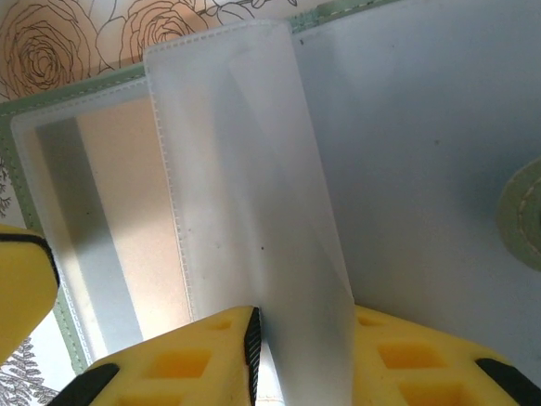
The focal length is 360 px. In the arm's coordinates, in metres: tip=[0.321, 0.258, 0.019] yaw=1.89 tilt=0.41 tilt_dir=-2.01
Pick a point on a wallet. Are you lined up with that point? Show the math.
Wallet: pixel (390, 108)
Spot straight below the gripper: (295, 321)
Offset right in the picture ≈ 0.022 m
Offset up in the picture ≈ 0.053 m
Picture right, in the arm's axes = (cos(yaw), sin(yaw)) = (cos(1.89), sin(1.89)) = (-0.314, 0.949)
Picture up, in the arm's axes = (-sin(yaw), cos(yaw)) = (-0.949, -0.314)
Move = offset right · picture right + offset up · picture up = 0.022 · (-0.314, 0.949) + 0.053 · (-0.949, -0.314) = (-0.057, 0.004) m
Goal = tip + move = (0.321, 0.258) + (-0.057, 0.004) = (0.264, 0.262) m
Length of the move = √((-0.057)² + 0.004²) = 0.057 m
Lined up (within 0.02 m)? 0.057 ≥ 0.02, so no
